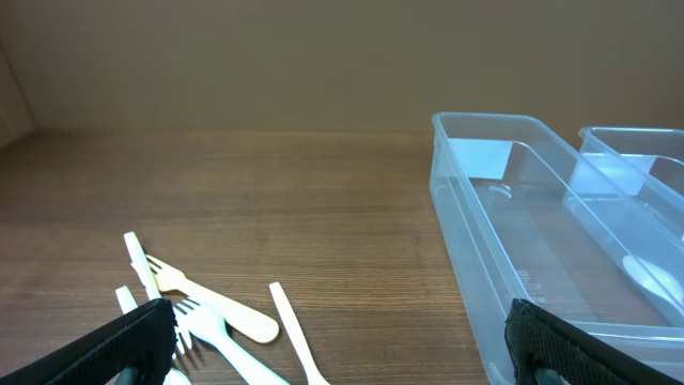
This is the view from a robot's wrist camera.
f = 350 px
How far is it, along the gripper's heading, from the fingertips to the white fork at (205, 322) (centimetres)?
12.5
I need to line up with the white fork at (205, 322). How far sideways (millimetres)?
left: 105
